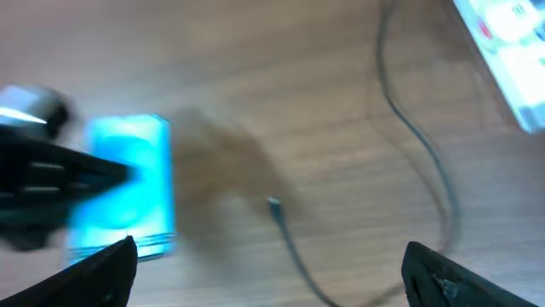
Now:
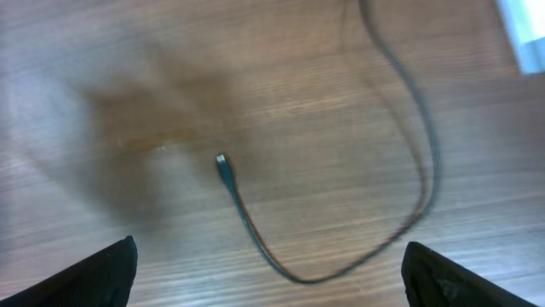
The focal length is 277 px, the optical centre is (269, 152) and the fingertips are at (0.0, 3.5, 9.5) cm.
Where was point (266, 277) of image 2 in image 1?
[311, 303]
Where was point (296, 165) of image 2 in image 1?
[335, 206]
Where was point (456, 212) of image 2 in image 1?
[477, 250]
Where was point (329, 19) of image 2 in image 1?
[359, 94]
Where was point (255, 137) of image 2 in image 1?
[301, 184]
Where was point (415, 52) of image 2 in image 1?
[428, 116]
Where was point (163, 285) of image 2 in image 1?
out of view
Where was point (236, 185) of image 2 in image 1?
[285, 223]
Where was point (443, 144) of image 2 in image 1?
[459, 189]
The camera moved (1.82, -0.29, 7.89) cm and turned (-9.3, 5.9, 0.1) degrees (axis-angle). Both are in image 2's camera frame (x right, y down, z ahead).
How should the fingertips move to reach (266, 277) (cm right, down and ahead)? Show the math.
Same point in image 1: (311, 303)
Lens distortion: small
Corrected for the turn = (311, 303) rotated by (9.3, -5.9, -0.1) degrees = (280, 248)
Parallax in y = 248 - 277 = -29 px
Pixels from centre = 248 - 152 = 96 px
Depth = (focal length * move down - pixels from centre * move ahead) / parallax = (277 * (-0.29) - 96 * 7.89) / (-29) = (-80.33 - 757.44) / (-29) = -837.77 / (-29) = 28.9 cm
Right of the camera = (x - centre x) * depth / focal length = (266 - 269) * 28.9 / 277 = -0.3 cm
Down from the camera = (y - centre y) * depth / focal length = (277 - 152) * 28.9 / 277 = 13.0 cm
Offset = (right, down, depth) - fingertips = (-0.3, 13.0, 28.9) - (0.0, 3.5, 9.5) = (-0.3, 9.5, 19.4) cm
Is that point where the fingertips would close? no
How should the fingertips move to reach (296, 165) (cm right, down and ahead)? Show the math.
Same point in image 1: (335, 206)
Lens distortion: small
Corrected for the turn = (335, 206) rotated by (9.3, -5.9, -0.1) degrees = (305, 160)
Parallax in x = 305 - 296 = 9 px, too small to triangulate
Depth ~ 28.4 cm
Right of the camera = (x - centre x) * depth / focal length = (296 - 269) * 28.4 / 277 = 2.8 cm
Down from the camera = (y - centre y) * depth / focal length = (165 - 152) * 28.4 / 277 = 1.3 cm
Offset = (right, down, depth) - fingertips = (2.8, 1.3, 28.4) - (0.0, 3.5, 9.5) = (2.8, -2.2, 18.9) cm
Is that point where the fingertips would close? no
